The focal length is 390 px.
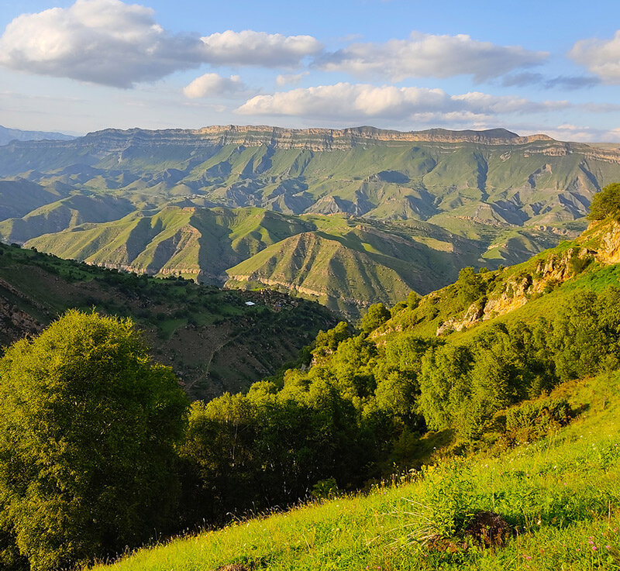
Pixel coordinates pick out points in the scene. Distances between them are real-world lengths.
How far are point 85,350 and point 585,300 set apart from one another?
41736mm

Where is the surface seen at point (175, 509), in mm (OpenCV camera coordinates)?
(-8140, 13559, 23438)

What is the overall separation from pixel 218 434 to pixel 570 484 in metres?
22.9

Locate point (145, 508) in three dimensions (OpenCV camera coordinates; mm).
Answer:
(-9039, 12251, 21250)

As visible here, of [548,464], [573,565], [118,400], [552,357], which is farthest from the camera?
[552,357]

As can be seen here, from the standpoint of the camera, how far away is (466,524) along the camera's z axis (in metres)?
7.09

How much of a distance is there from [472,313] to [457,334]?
313 inches

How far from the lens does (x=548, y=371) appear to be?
34.0 metres

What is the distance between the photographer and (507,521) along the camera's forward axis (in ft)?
24.4

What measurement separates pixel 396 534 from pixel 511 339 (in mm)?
35828

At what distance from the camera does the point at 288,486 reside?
27.5 m

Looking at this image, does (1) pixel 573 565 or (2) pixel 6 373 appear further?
(2) pixel 6 373

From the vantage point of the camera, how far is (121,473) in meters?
20.5

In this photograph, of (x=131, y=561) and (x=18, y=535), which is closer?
(x=131, y=561)

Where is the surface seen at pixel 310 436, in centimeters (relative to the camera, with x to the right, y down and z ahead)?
(3, 1172, 3003)

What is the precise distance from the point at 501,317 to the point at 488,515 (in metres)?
61.6

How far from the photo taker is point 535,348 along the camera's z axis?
36969 mm

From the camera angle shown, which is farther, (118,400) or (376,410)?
(376,410)

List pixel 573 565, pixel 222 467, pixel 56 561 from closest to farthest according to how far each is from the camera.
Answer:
pixel 573 565
pixel 56 561
pixel 222 467

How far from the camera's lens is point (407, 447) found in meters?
32.5

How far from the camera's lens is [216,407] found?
29281 millimetres

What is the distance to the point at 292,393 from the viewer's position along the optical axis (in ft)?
133

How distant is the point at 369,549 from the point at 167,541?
1322 centimetres
